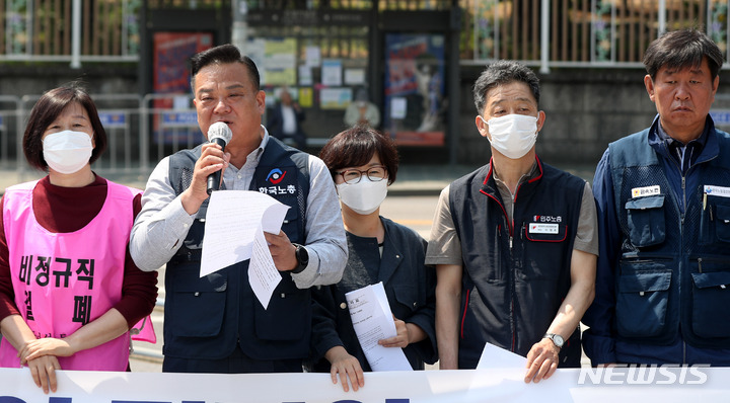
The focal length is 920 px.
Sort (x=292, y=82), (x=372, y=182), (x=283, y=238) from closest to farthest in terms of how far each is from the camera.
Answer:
(x=283, y=238), (x=372, y=182), (x=292, y=82)

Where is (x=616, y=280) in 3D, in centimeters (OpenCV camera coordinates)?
(112, 35, 409)

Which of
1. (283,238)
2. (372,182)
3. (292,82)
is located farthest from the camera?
(292,82)

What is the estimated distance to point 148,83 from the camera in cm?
1852

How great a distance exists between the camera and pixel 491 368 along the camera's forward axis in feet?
13.0

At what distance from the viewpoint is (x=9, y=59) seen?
19.2 metres

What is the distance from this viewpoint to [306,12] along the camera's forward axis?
718 inches

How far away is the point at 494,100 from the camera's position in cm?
411

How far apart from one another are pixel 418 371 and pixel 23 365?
1.68 m

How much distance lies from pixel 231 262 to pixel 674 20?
17906mm

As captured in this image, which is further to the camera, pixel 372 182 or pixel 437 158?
pixel 437 158

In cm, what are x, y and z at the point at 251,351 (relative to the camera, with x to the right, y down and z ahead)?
(-46, 62, 379)

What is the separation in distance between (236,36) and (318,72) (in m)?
2.23

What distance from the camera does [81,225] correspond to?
3.91 meters

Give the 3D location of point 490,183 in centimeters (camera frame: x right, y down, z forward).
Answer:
(56, -8, 416)

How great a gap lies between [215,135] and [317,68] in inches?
585

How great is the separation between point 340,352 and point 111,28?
17.0m

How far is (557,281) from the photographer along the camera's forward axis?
13.2ft

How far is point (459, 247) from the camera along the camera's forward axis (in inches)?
164

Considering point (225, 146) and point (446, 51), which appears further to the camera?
point (446, 51)

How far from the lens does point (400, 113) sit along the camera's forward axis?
60.8ft

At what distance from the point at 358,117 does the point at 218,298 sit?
46.0ft

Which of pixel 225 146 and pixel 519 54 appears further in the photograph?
pixel 519 54
